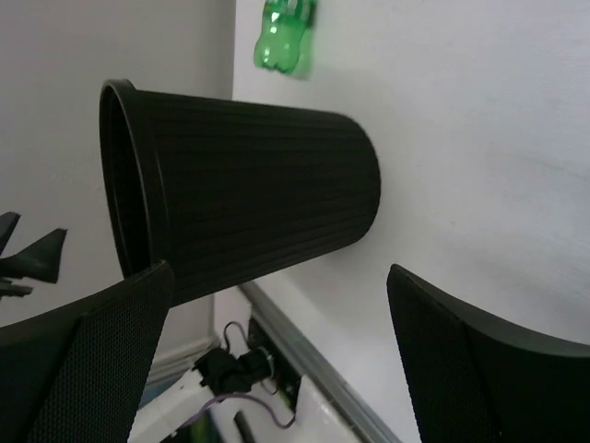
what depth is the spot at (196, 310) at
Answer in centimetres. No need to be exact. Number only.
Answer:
102
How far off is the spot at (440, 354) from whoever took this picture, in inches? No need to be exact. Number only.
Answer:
4
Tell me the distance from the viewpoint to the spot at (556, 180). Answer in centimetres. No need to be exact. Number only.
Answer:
28
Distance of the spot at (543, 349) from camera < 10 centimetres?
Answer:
Yes
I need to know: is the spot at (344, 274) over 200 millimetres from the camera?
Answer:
Yes
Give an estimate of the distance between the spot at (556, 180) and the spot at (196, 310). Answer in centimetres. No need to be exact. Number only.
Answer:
92
